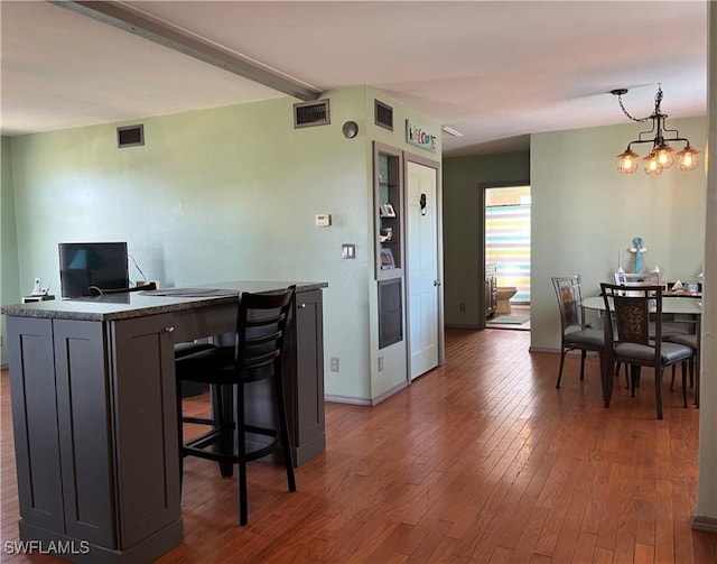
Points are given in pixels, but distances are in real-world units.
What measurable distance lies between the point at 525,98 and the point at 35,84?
3.85m

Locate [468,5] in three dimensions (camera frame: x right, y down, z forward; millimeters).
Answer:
(556, -1394, 2818)

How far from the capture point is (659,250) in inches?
230

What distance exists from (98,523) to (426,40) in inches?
118

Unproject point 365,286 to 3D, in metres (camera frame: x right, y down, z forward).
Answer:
(0.06, 0.04, 4.45)

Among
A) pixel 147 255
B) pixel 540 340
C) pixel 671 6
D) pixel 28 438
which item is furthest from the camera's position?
pixel 540 340

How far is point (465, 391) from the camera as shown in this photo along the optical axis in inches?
191

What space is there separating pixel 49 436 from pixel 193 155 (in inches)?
129

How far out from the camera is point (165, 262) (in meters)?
5.30

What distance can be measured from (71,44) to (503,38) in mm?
2537

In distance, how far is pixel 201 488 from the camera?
9.87 ft

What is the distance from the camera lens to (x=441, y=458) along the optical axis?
11.0 feet

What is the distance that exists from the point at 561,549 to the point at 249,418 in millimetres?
1818

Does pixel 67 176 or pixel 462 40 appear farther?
pixel 67 176

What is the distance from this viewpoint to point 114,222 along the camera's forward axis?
5.58 meters

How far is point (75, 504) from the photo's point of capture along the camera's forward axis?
228cm

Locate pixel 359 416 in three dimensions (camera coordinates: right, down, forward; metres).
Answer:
(0.00, 1.01, 4.21)

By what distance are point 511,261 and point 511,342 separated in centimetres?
384

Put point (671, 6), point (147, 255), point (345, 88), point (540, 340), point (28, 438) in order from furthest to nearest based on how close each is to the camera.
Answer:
point (540, 340), point (147, 255), point (345, 88), point (671, 6), point (28, 438)

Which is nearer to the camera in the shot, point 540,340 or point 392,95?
point 392,95

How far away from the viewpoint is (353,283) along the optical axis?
177 inches

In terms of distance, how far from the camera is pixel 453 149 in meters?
7.48
